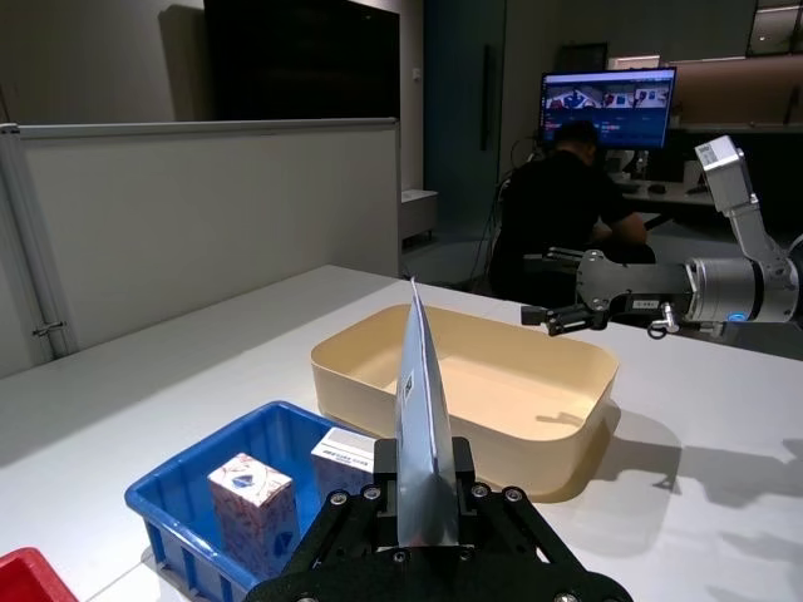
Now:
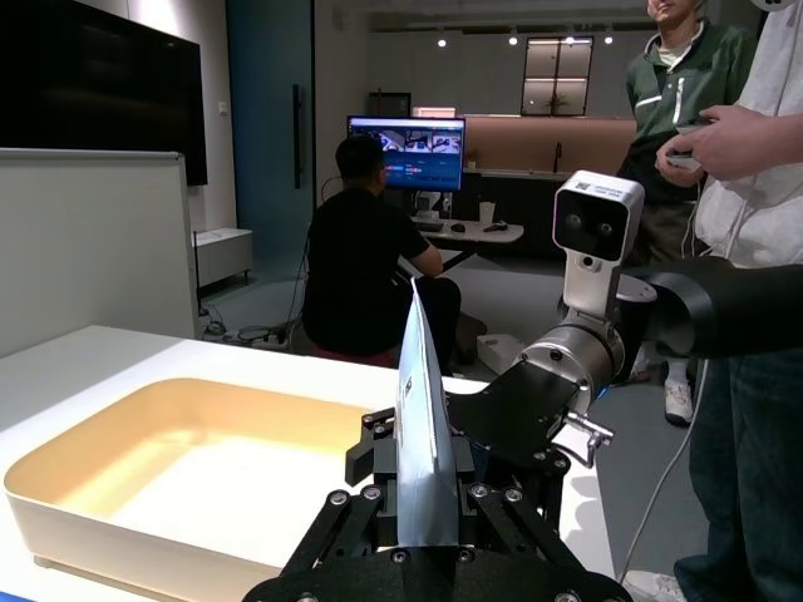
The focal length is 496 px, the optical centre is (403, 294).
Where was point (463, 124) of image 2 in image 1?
[673, 74]
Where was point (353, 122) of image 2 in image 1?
[547, 79]
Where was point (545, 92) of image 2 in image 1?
[782, 24]
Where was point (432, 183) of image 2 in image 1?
[631, 141]
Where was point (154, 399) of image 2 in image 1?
[394, 319]
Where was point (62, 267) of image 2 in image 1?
[309, 216]
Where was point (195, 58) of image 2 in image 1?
[394, 27]
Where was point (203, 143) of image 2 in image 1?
[399, 109]
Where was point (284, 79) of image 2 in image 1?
[475, 40]
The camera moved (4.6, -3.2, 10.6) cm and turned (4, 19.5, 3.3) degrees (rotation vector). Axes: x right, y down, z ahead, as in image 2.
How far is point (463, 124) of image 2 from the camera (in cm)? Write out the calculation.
Match in image 1: (673, 74)
Lens distortion: small
Without the rotation = (673, 74) rotated by (-4, -19.5, -3.3) degrees = (468, 126)
Shift in x = 468 - 463 = 5 px, too small to triangulate
Depth ≈ 215.6 cm
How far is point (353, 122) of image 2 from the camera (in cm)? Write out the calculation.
Match in image 1: (547, 79)
Lens distortion: small
Without the rotation = (547, 79) rotated by (-4, -19.5, -3.3) degrees = (362, 123)
Shift in x = 362 - 353 = 9 px, too small to triangulate
Depth ≈ 233.2 cm
